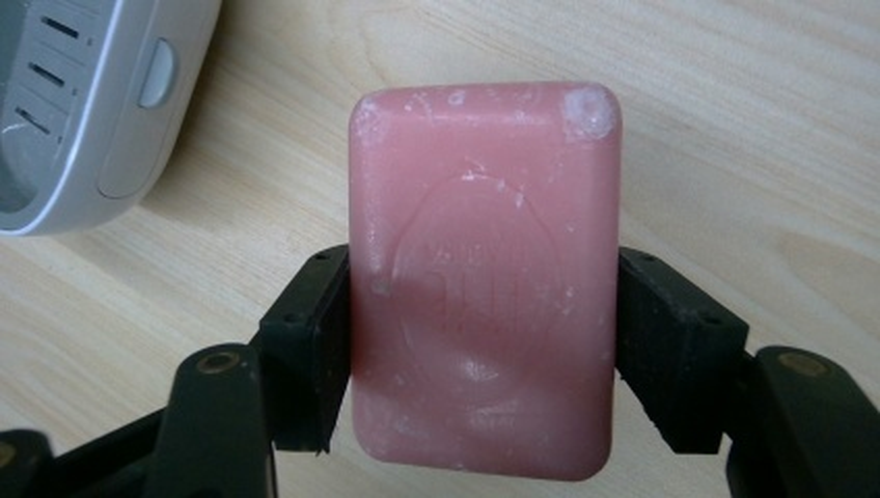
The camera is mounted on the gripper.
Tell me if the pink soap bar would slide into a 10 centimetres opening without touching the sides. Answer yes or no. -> Yes.
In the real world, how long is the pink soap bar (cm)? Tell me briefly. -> 7.1 centimetres, roughly.
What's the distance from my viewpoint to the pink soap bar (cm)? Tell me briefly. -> 7.9 centimetres, roughly.
